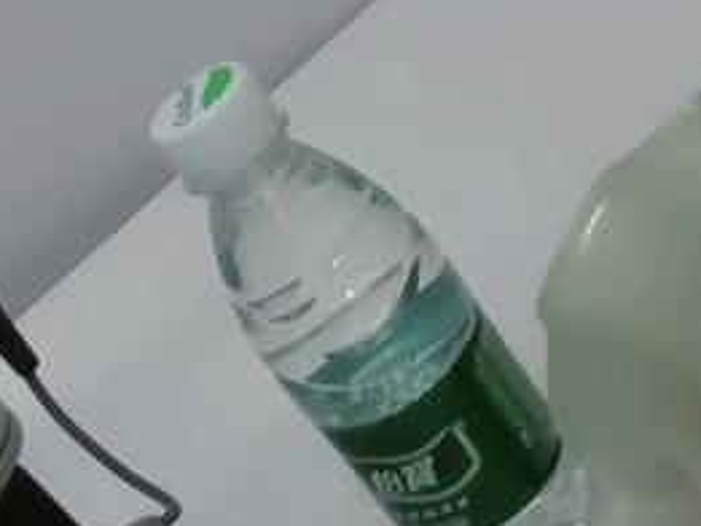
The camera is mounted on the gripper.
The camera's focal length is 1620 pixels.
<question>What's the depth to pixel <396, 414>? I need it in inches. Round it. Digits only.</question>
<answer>18</answer>
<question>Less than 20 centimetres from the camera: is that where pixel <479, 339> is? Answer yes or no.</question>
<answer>no</answer>
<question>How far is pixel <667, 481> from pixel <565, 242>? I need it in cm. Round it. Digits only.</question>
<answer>8</answer>
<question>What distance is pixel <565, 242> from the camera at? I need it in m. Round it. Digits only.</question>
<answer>0.51</answer>
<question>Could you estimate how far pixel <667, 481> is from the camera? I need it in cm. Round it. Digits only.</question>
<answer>49</answer>
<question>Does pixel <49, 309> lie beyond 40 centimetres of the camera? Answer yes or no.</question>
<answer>yes</answer>
